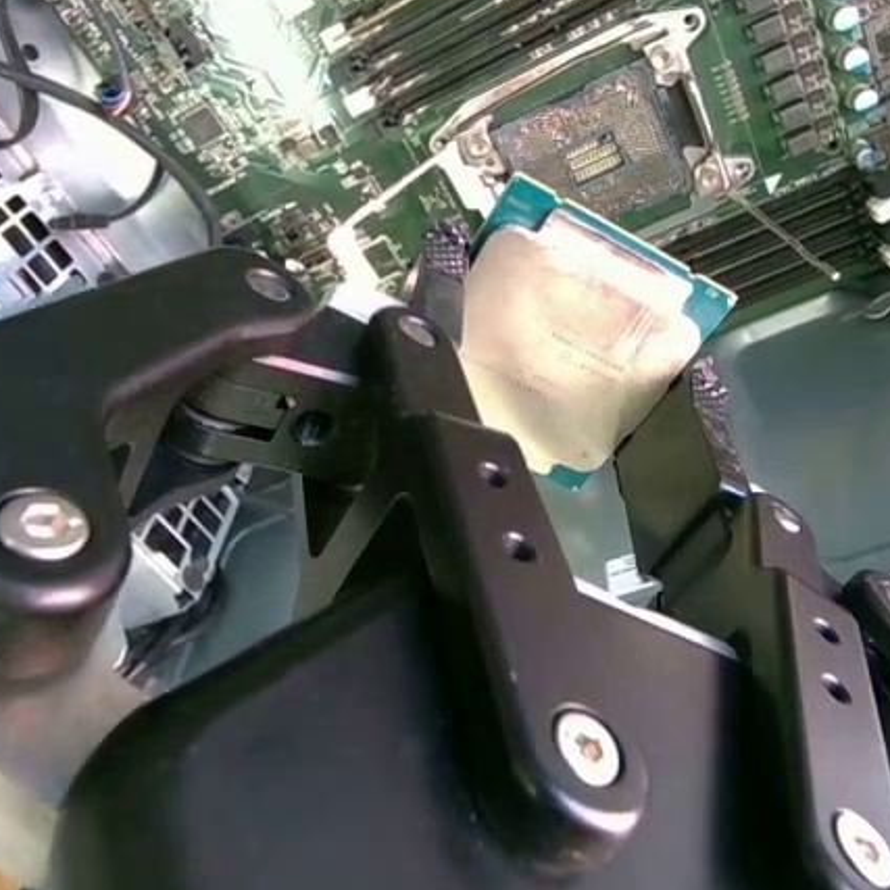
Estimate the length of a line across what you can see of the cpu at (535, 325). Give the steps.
True size ~ 4.0 cm
Edges: (463, 284), (659, 396)
Size in the image = sqrt((659 - 463)**2 + (396 - 284)**2) = 226 px
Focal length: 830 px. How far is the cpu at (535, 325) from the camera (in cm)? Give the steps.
Depth = focal length * true size / size in the image = 830 * 4.0 / 226 = 14.7 cm
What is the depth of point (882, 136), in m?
0.291
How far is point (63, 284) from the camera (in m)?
0.325
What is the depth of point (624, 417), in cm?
14.8
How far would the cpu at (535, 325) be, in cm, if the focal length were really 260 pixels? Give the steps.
Depth = focal length * true size / size in the image = 260 * 4.0 / 226 = 4.6 cm
